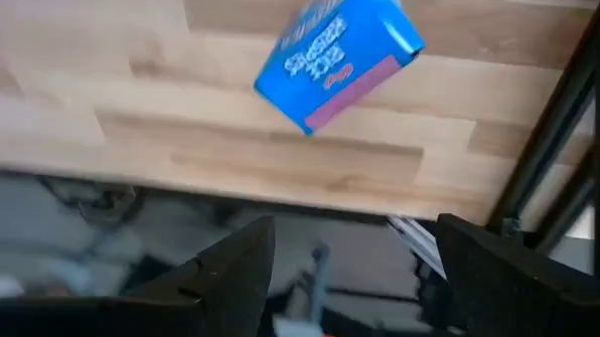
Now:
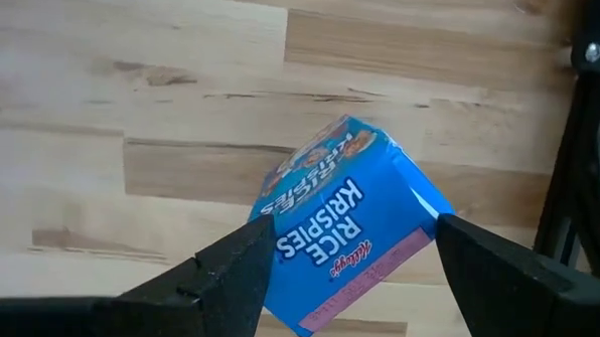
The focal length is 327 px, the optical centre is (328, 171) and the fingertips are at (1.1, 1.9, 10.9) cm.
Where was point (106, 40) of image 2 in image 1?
out of view
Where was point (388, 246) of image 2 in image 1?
[365, 70]
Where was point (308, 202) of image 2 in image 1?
[309, 34]
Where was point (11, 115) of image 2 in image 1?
out of view
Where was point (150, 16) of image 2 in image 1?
out of view
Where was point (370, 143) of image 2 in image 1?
out of view
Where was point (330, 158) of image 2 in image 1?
out of view
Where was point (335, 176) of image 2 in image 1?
[331, 13]
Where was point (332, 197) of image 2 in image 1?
[324, 30]
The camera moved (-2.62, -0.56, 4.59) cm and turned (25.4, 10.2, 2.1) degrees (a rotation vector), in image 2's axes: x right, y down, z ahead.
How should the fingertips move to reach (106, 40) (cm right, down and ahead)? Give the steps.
In image 1: out of view, so can't triangulate
Depth: about 20.1 cm
Right of the camera: about -13.9 cm
Down from the camera: about -8.2 cm
Offset = (right, down, depth) - fingertips = (-13.9, -8.2, 20.1) - (1.1, 1.9, 10.9) = (-15.0, -10.1, 9.2) cm
Between the fingers? no
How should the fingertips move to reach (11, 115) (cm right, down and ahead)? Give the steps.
In image 1: out of view, so can't triangulate
Depth: about 20.9 cm
Right of the camera: about -20.6 cm
Down from the camera: about -3.7 cm
Offset = (right, down, depth) - fingertips = (-20.6, -3.7, 20.9) - (1.1, 1.9, 10.9) = (-21.7, -5.6, 10.0) cm
Between the fingers? no
